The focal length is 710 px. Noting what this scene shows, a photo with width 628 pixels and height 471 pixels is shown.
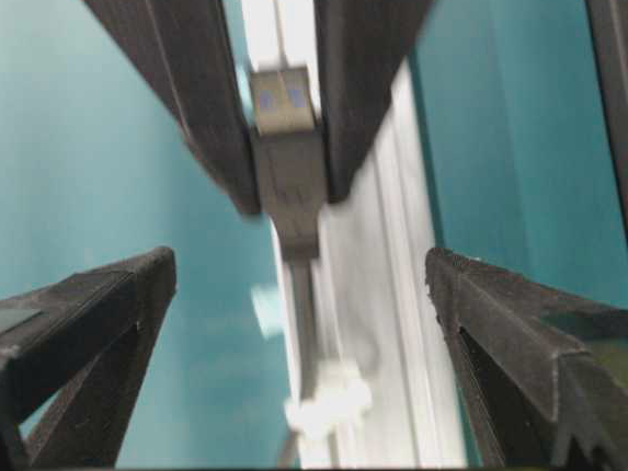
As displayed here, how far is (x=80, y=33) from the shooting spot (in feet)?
0.974

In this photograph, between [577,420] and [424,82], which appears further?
[424,82]

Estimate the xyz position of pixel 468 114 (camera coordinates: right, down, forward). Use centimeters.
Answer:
(6.4, -5.0, 29.7)

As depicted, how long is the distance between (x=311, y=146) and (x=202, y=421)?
0.590ft

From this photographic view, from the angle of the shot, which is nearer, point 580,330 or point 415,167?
point 580,330

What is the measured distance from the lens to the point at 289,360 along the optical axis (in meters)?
0.284

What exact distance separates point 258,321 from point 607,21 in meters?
0.188

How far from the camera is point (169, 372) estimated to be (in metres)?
0.282

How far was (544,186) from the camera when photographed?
0.295m

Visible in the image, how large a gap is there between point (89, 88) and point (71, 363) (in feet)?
0.721

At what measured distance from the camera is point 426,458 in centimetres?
26.8

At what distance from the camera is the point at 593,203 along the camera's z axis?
0.295 metres

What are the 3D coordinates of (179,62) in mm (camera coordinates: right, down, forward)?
(-21, -26, 109)

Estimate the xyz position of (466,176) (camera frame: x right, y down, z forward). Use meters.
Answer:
(0.063, -0.024, 0.294)

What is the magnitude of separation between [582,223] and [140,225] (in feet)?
0.593

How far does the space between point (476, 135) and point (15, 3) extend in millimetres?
200

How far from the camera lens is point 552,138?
298 mm

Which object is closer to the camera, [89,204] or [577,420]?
[577,420]

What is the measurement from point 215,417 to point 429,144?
0.141m

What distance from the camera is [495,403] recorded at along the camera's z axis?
0.122m

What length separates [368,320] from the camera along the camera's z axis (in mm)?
274
